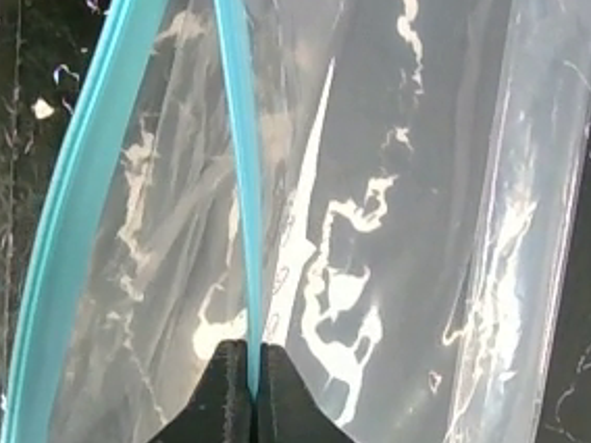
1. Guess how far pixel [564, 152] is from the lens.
Approximately 12.0 in.
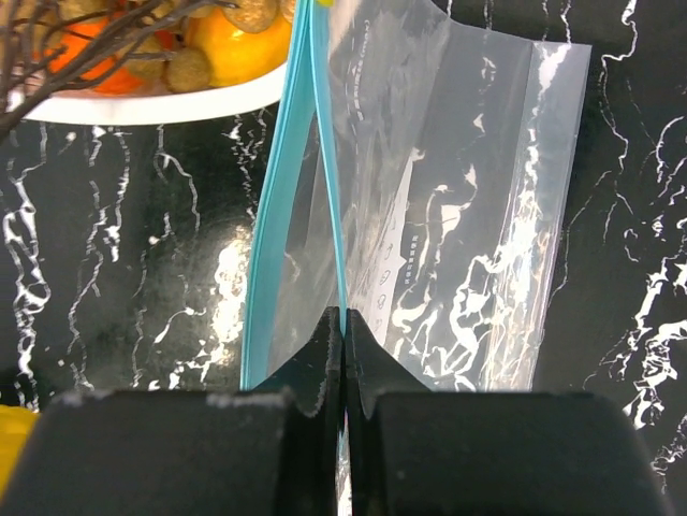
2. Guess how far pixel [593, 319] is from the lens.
Approximately 11.3 in.
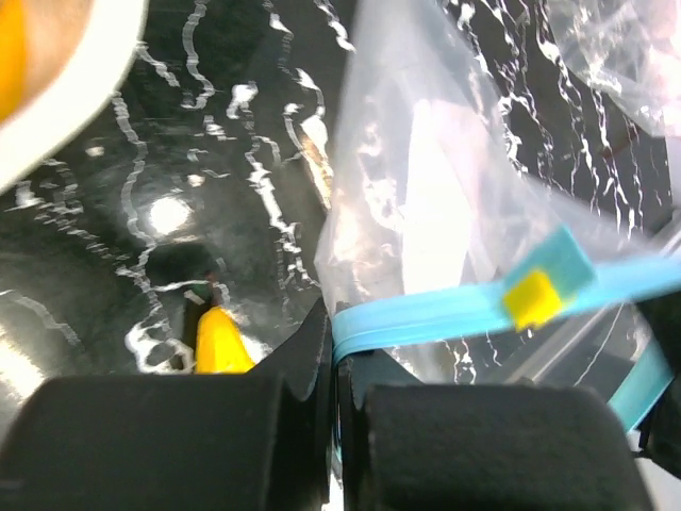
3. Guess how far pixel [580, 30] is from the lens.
Approximately 13.0 in.
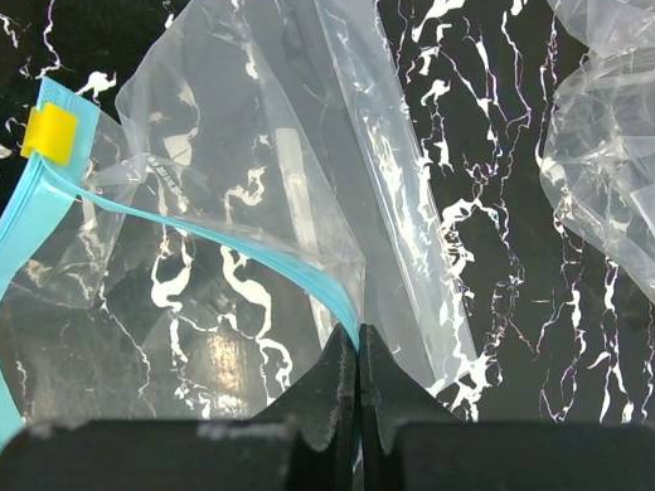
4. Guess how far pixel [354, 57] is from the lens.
Approximately 11.4 in.
